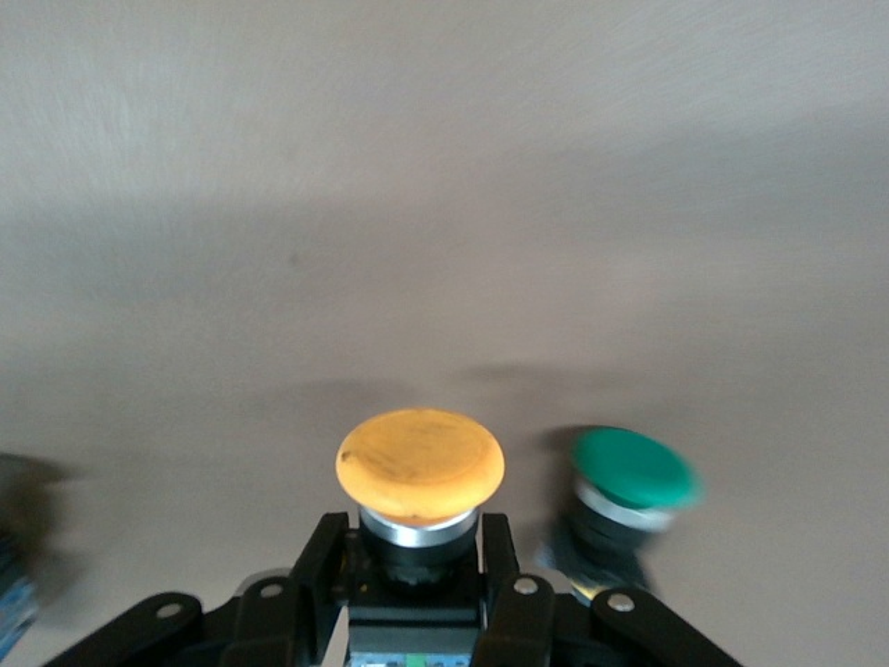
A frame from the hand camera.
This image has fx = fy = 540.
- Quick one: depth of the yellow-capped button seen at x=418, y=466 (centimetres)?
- Approx. 11.8 cm.
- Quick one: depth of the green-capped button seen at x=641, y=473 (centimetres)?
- Approx. 16.8 cm.
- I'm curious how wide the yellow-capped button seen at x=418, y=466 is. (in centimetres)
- Approx. 3.8 cm.
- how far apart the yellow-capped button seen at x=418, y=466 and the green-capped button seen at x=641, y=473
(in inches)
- Approx. 3.3 in.
